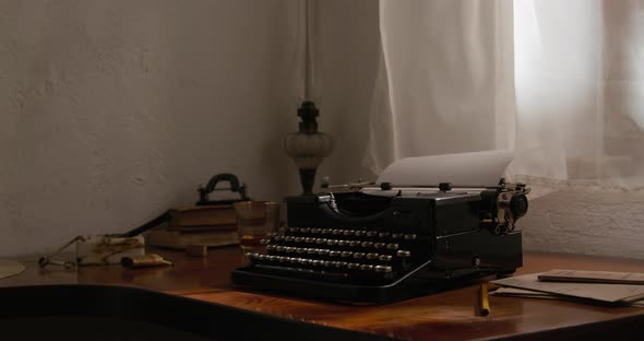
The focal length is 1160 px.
Question: Find the depth of the drinking glass seen at (255, 223). Measure in feet. Just the number.
Answer: 6.3

Question: The vintage typewriter seen at (391, 240) — depth? Measure in feet. Just the number.
Answer: 4.9

Question: How far does the vintage typewriter seen at (391, 240) sit from the stack of books seen at (197, 227)? Measure in feet. Just the number.
Answer: 2.2

Question: Is the typewriter keyboard seen at (338, 254) nearer the camera than the stack of books seen at (197, 227), or is it the reverse?
Answer: typewriter keyboard

Question: Estimate the extra distance from the camera to the spot at (335, 102) compared with the white sheet of paper in typewriter seen at (449, 169). Measure in feet. Just the number.
Answer: 2.6

Question: Please verify whether the lens is less than 4 ft from the spot at (104, 145). (yes/no)
Answer: No

Question: Would you say the spot at (511, 77) is behind the spot at (452, 238), depth-wise, from the camera's view? (yes/no)
Answer: Yes

Question: How much distance separates the camera from the typewriter space bar seen at (301, 273)? Measure in feet. Just the number.
Answer: 4.9

